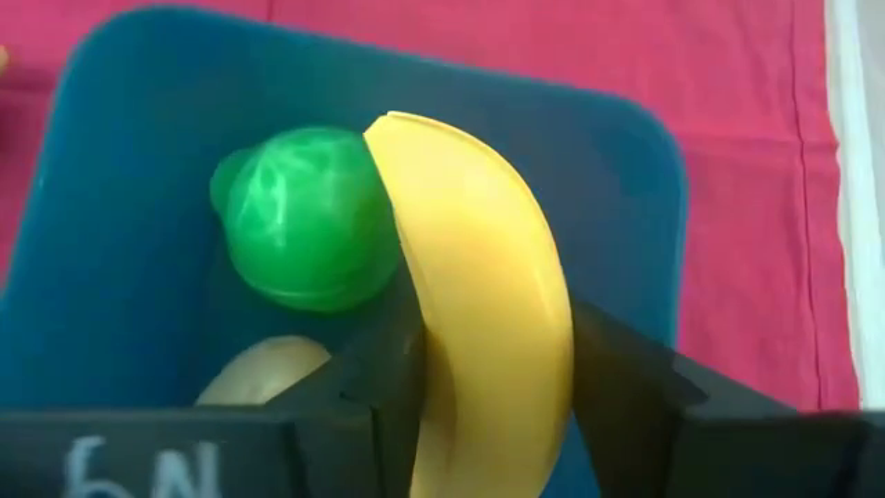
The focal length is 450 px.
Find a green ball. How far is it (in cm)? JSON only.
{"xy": [296, 188], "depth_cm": 11.2}
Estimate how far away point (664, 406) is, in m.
0.061
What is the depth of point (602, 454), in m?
0.080
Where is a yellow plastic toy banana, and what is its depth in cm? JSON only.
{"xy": [472, 223], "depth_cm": 8.8}
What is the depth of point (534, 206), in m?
0.092
